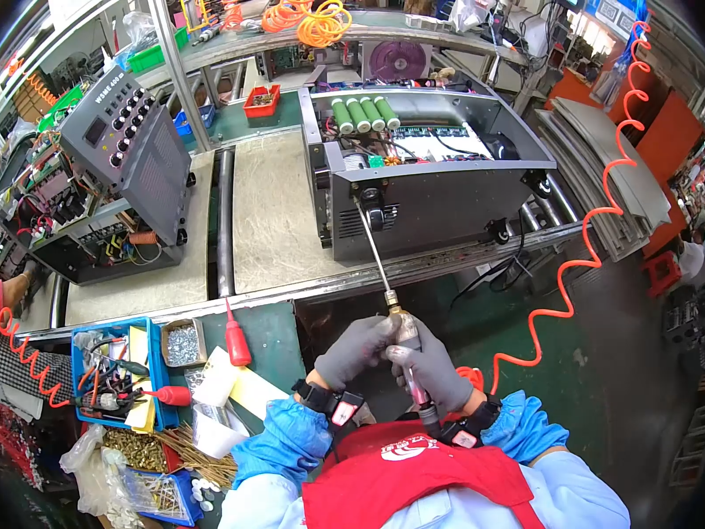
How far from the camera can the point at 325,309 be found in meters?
1.100

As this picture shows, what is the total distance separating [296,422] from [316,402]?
1.70 inches

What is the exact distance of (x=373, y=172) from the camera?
0.420 meters

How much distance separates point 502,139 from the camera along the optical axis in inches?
25.03

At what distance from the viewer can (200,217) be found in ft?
2.438

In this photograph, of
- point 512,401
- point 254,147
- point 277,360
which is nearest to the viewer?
point 512,401

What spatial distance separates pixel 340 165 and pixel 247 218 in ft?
1.430

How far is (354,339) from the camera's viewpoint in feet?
1.219

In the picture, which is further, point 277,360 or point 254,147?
point 254,147

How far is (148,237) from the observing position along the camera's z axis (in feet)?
1.902

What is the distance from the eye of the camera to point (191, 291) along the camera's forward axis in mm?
649

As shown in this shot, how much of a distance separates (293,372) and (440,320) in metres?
1.112

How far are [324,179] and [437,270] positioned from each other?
1.443 feet

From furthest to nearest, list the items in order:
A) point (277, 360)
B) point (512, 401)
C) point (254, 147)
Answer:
point (254, 147)
point (277, 360)
point (512, 401)

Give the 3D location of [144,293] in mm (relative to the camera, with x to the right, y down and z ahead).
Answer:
(-613, 91, 623)

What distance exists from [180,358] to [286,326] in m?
0.285

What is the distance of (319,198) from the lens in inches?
22.76

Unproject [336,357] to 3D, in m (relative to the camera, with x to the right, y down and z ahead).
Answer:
(-0.022, 0.131, 0.365)

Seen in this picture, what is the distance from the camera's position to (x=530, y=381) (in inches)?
53.80

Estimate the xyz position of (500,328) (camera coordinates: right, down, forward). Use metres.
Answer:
(0.905, 0.395, 1.454)

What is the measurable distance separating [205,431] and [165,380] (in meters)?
0.173
